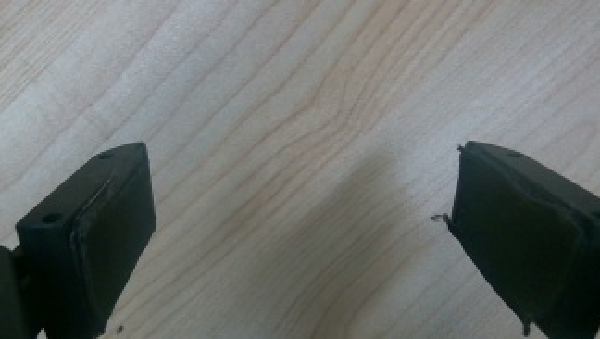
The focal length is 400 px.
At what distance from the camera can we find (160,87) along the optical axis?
5.03 inches

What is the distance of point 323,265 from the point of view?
12.9 cm

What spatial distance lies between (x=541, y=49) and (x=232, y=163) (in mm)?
106

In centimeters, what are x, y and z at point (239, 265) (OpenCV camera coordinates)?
(-1.9, 3.1, 12.7)

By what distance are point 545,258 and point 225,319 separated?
92mm

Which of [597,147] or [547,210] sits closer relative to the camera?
[547,210]

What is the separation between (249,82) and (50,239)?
0.262ft

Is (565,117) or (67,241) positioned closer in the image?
(67,241)

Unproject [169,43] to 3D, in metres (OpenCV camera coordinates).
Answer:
(-0.042, -0.041, 0.128)

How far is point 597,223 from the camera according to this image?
0.223 ft

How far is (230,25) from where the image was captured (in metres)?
0.129

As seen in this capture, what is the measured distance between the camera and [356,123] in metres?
0.131

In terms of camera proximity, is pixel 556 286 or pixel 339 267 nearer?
pixel 556 286

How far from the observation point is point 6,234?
0.406 ft

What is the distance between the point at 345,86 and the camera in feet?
0.429

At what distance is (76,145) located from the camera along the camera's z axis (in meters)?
0.126

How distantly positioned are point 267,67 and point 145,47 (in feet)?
0.132

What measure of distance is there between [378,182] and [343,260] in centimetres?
2.7

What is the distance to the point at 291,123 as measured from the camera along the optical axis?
0.129 metres

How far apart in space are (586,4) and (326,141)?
95 mm

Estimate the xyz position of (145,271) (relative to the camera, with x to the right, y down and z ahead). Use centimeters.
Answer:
(-5.0, 3.3, 12.6)
